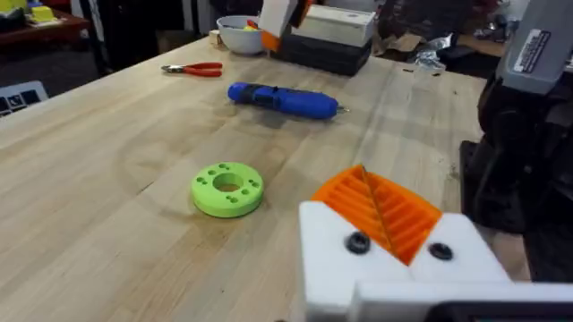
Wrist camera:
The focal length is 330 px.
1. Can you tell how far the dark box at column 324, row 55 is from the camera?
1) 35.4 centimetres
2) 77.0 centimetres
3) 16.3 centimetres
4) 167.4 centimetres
2)
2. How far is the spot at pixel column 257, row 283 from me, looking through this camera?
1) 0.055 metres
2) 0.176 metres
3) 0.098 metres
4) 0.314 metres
4)
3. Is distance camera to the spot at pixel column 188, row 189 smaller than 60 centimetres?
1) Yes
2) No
1)
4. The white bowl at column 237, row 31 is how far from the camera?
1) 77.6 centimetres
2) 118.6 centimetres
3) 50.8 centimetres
1)
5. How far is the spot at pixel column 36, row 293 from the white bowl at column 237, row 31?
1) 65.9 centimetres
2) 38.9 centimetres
1)
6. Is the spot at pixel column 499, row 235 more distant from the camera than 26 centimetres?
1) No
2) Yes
2)
